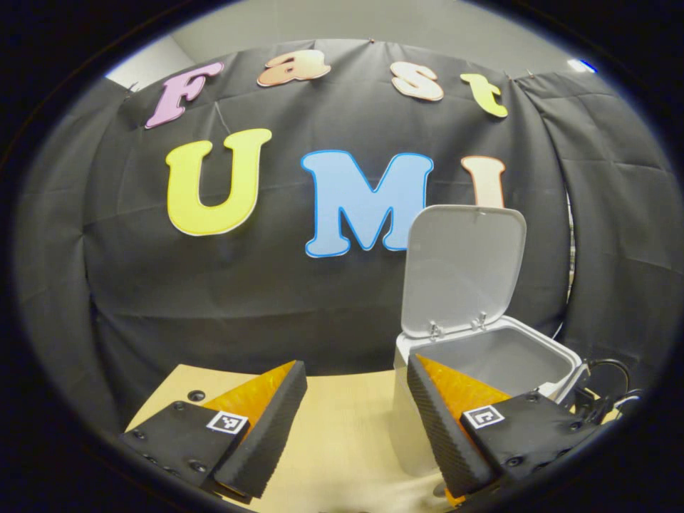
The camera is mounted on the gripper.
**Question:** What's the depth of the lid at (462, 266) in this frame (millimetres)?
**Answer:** 285 mm

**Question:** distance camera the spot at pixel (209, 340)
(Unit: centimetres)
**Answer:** 59.6 cm

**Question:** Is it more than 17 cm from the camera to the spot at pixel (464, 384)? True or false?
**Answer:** false

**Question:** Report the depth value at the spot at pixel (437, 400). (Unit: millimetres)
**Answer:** 77 mm

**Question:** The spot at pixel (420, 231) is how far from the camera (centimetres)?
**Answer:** 26.3 cm

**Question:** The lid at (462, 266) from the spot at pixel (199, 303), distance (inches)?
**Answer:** 27.0 in

